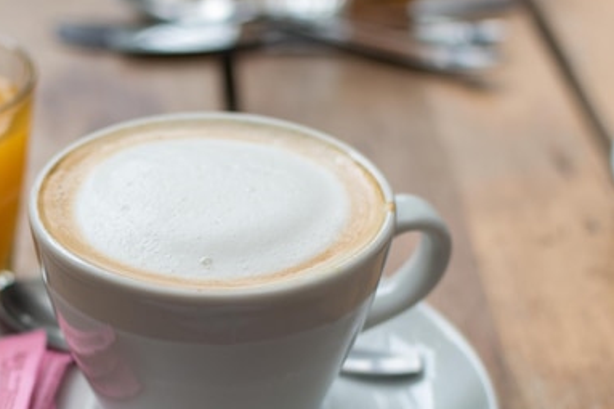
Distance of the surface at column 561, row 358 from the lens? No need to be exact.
The distance from the camera to the surface at column 561, row 358 is 54cm.

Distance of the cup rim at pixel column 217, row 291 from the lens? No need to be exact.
The distance from the camera to the cup rim at pixel column 217, row 291 is 43cm.

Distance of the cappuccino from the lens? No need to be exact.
The distance from the camera to the cappuccino is 47cm.

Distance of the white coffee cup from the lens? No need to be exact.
The distance from the camera to the white coffee cup is 44cm.

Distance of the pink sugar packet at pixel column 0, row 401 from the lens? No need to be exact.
The distance from the camera to the pink sugar packet at pixel column 0, row 401 is 50cm.

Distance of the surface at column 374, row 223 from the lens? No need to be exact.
The distance from the camera to the surface at column 374, row 223 is 46cm.

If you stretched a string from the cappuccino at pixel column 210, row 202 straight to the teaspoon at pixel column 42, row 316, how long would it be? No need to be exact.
The estimated distance from the teaspoon at pixel column 42, row 316 to the cappuccino at pixel column 210, row 202 is 9cm.

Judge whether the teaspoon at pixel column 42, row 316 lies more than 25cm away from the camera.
Yes.

